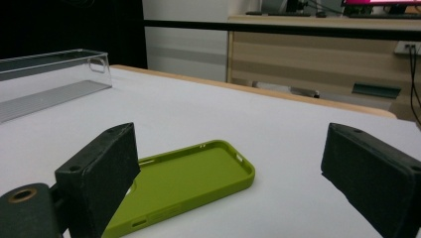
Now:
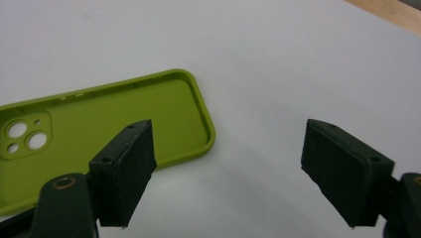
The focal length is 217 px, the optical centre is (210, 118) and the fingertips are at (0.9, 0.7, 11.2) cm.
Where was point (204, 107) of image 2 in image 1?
[240, 157]
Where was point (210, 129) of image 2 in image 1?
[250, 166]
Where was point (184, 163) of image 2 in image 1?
[234, 194]
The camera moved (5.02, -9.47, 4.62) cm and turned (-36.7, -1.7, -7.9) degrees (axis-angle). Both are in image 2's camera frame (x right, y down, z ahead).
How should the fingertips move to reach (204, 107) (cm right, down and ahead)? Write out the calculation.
Same point in image 1: (240, 157)
Lens distortion: small
Corrected for the turn = (240, 157) rotated by (36.7, 1.7, 7.9) degrees = (254, 15)
Disparity in y = 15 - 107 = -92 px
Pixels from centre = 15 - 118 = -103 px
Depth = (focal length * move down - pixels from centre * move ahead) / disparity = (217 * (-9.47) - (-103) * 4.62) / (-92) = (-2054.99 - (-475.86)) / (-92) = -1579.13 / (-92) = 17.2 cm
Right of the camera = (x - centre x) * depth / focal length = (204 - 210) * 17.2 / 217 = -0.5 cm
Down from the camera = (y - centre y) * depth / focal length = (107 - 118) * 17.2 / 217 = -0.9 cm
Offset = (right, down, depth) - fingertips = (-0.5, -0.9, 17.2) - (0.9, 0.7, 11.2) = (-1.4, -1.6, 6.0) cm
Would closing now pinch that exact spot? no
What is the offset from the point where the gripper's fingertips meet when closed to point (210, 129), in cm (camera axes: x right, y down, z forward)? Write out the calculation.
Same point in image 1: (250, 166)
Lens distortion: small
Corrected for the turn = (250, 166) rotated by (36.7, 1.7, 7.9) degrees = (262, 27)
Disparity in y = 27 - 129 = -102 px
Pixels from centre = 27 - 118 = -91 px
Depth = (focal length * move down - pixels from centre * move ahead) / disparity = (217 * (-9.47) - (-91) * 4.62) / (-102) = (-2054.99 - (-420.42)) / (-102) = -1634.57 / (-102) = 16.0 cm
Right of the camera = (x - centre x) * depth / focal length = (210 - 210) * 16.0 / 217 = 0.0 cm
Down from the camera = (y - centre y) * depth / focal length = (129 - 118) * 16.0 / 217 = 0.8 cm
Offset = (right, down, depth) - fingertips = (0.0, 0.8, 16.0) - (0.9, 0.7, 11.2) = (-0.9, 0.1, 4.8) cm
Would closing now pinch that exact spot? no
